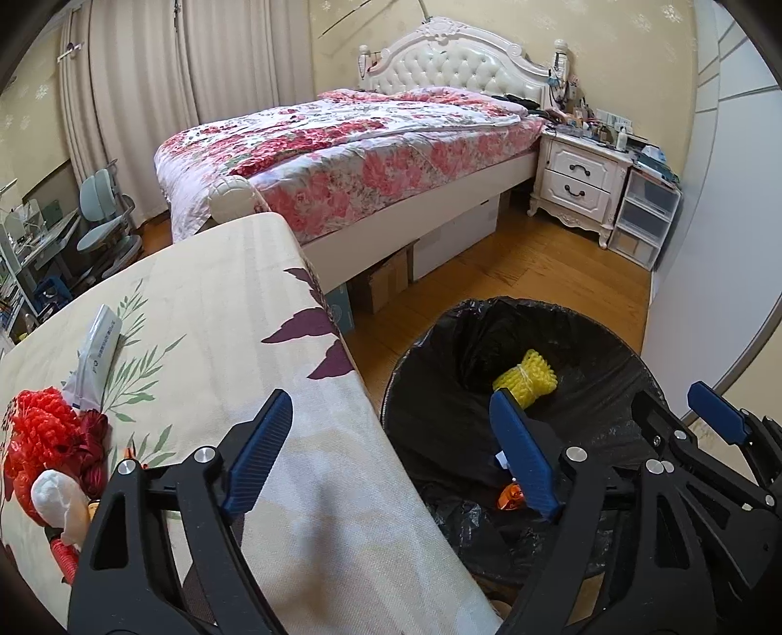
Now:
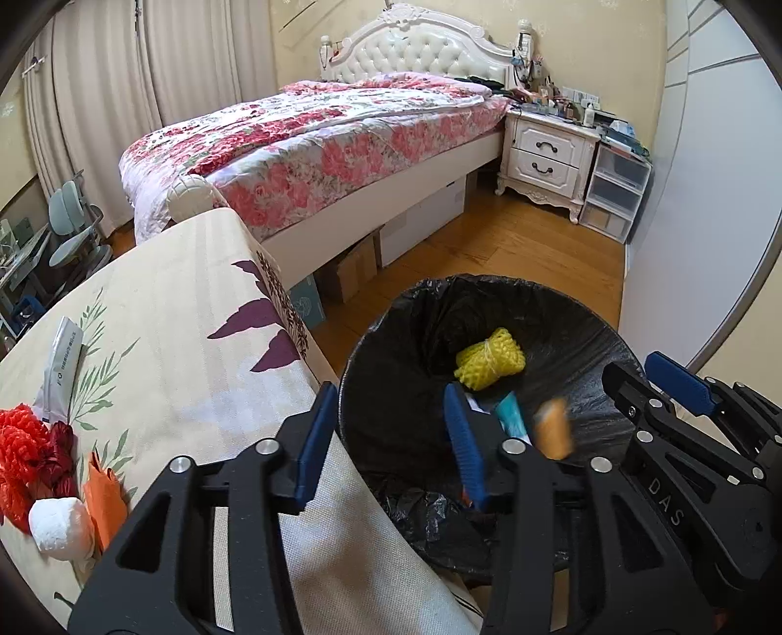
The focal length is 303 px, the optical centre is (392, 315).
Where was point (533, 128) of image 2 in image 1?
[568, 150]
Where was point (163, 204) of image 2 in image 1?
[204, 202]
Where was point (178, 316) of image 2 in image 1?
[229, 317]
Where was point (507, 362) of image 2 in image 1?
[542, 385]
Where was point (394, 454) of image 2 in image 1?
[429, 464]
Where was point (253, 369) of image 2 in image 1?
[310, 376]
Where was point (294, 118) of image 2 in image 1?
[336, 127]
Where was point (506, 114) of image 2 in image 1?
[541, 135]
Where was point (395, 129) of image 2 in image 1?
[434, 145]
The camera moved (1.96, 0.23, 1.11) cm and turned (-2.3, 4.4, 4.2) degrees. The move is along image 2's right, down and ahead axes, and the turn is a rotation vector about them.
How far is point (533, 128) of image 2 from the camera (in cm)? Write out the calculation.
In image 1: (568, 150)
Lens distortion: too large to triangulate
Depth by eye ≈ 124.8 cm
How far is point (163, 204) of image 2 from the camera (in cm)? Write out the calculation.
In image 1: (204, 202)
Lens distortion: too large to triangulate
Depth by eye ≈ 43.1 cm
